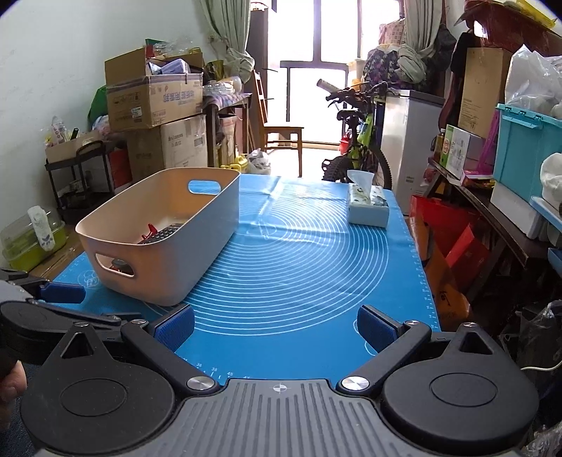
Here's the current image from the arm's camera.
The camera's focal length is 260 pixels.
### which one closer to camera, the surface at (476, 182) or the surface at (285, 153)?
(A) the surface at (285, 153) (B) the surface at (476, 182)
(B)

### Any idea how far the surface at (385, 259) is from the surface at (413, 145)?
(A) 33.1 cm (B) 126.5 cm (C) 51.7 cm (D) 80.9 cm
(B)

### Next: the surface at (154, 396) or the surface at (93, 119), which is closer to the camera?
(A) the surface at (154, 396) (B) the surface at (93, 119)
(A)

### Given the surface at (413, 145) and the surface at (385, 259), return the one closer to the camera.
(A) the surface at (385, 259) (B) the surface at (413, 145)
(A)

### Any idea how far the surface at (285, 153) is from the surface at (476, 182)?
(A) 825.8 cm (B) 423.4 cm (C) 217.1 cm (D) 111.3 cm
(C)

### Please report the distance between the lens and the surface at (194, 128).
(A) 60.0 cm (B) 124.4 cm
(B)

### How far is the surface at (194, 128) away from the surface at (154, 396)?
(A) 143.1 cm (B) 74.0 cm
(A)

